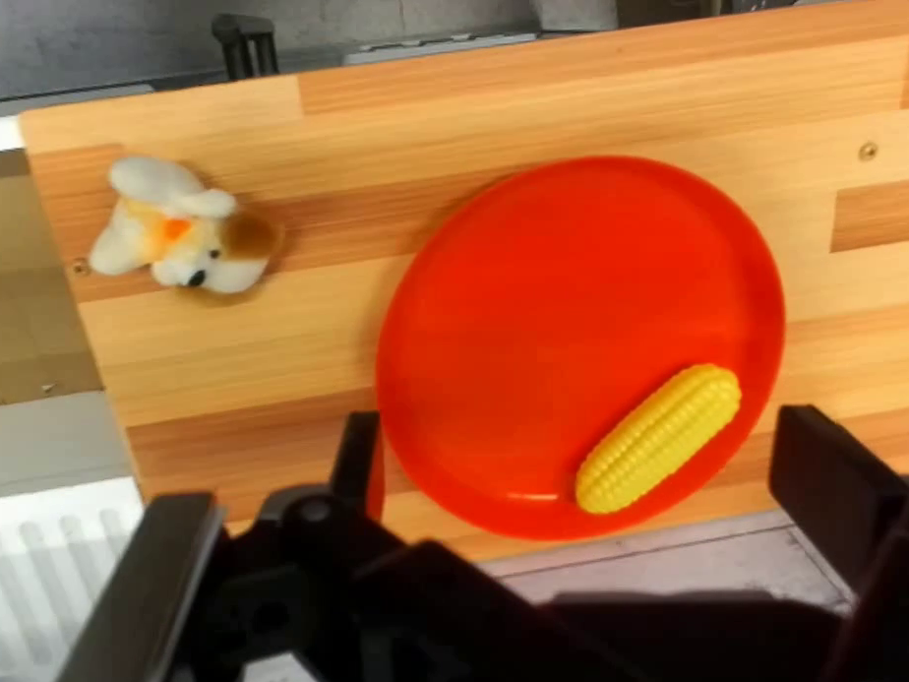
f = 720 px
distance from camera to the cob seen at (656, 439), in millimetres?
340 mm

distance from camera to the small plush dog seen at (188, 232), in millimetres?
265 mm

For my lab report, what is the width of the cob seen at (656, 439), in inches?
1.5 in

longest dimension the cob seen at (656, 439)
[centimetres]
9.7 cm

